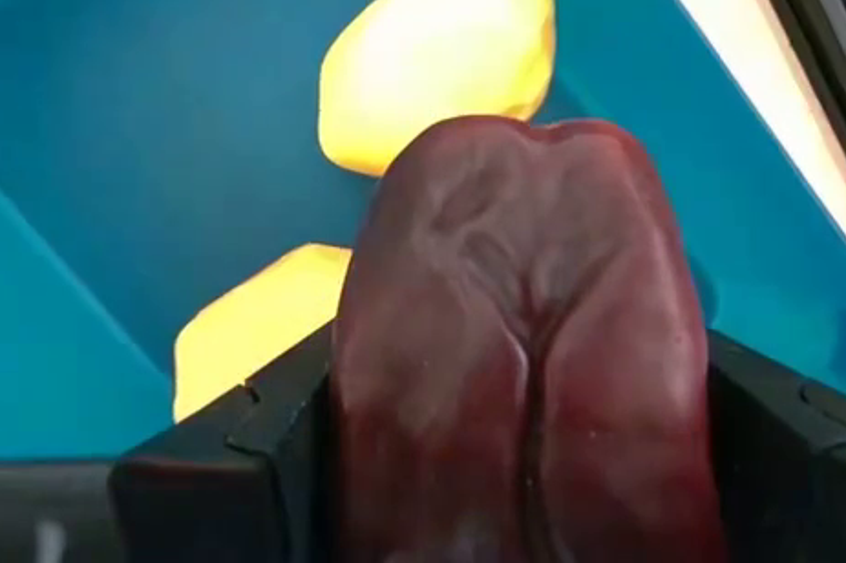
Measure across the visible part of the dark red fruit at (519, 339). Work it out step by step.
Actual size ~ 4.6 cm
Edges: (333, 339), (706, 339)
Apparent size = 706 - 333 = 373 px
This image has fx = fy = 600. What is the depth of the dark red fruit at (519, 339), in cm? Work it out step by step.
Depth = focal length * actual size / apparent size = 600 * 4.6 / 373 = 7.4 cm
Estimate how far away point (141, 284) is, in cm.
19.1
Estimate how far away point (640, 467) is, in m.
0.066
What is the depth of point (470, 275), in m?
0.074
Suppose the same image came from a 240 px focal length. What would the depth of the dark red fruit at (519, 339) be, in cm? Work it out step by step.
Depth = focal length * actual size / apparent size = 240 * 4.6 / 373 = 3.0 cm
